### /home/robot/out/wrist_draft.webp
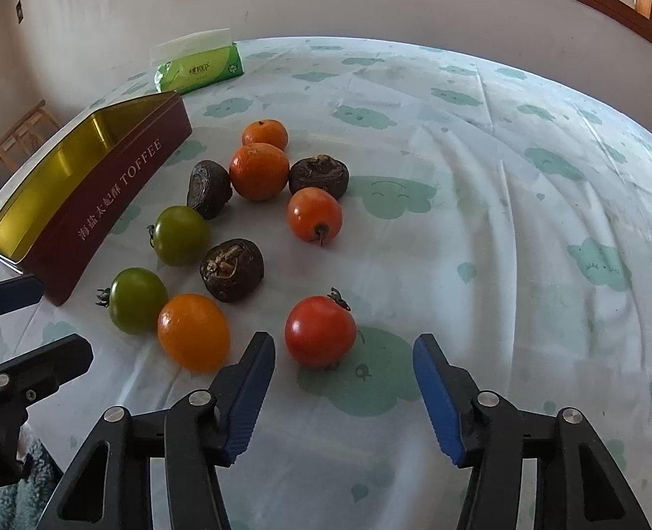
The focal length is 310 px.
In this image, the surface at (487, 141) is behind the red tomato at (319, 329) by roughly 0.119 m.
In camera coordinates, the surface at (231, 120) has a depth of 0.294 m.
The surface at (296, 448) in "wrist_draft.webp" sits 0.117 m from the camera.
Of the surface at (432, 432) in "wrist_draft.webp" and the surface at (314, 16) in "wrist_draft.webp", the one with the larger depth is the surface at (314, 16) in "wrist_draft.webp".
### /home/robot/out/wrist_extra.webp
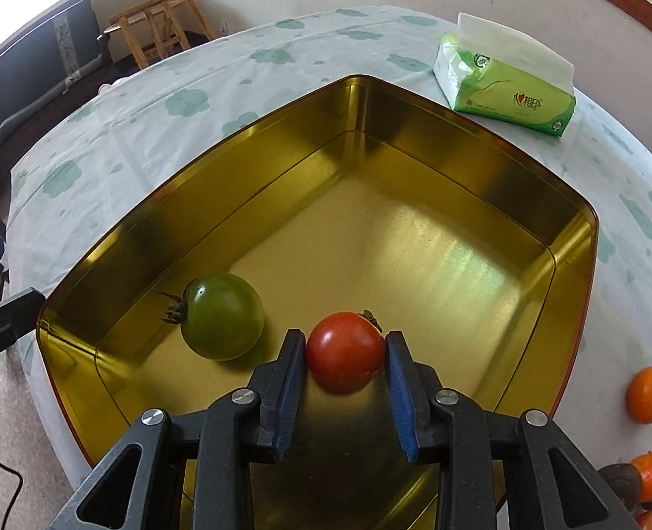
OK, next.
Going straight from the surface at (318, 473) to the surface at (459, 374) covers 0.079 m.
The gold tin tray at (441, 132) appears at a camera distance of 0.164 m.
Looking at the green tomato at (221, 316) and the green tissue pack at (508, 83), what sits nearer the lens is the green tomato.
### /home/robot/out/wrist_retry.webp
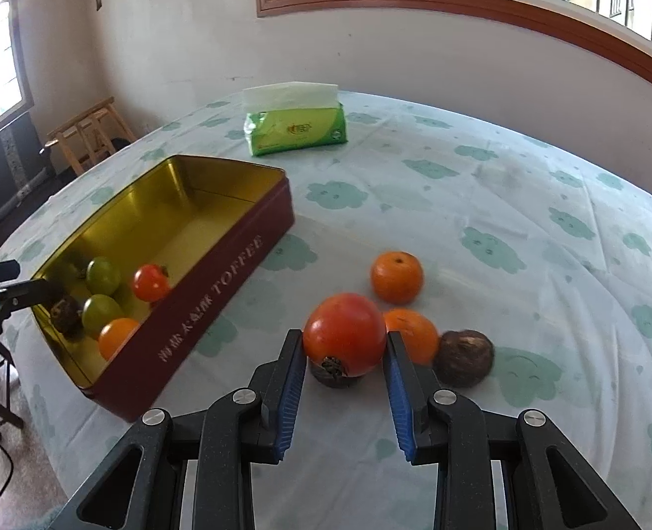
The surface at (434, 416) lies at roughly 0.073 m from the camera.
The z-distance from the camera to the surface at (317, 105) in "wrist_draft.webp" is 0.297 m.
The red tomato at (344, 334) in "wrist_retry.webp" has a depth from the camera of 0.103 m.
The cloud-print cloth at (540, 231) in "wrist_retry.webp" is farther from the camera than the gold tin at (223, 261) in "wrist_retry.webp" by 0.052 m.
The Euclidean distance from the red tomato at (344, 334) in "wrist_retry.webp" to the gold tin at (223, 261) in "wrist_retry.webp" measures 0.131 m.
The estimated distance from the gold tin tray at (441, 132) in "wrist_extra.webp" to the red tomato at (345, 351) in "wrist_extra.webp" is 0.141 m.
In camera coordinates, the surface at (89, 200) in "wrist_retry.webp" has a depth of 0.370 m.
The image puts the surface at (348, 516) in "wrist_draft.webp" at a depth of 0.096 m.
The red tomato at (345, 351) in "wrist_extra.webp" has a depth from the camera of 0.103 m.
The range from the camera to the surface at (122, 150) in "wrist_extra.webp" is 0.215 m.
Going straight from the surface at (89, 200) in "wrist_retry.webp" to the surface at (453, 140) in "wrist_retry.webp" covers 0.581 m.
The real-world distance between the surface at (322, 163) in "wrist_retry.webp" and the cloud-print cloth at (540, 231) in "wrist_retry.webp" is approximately 0.264 m.
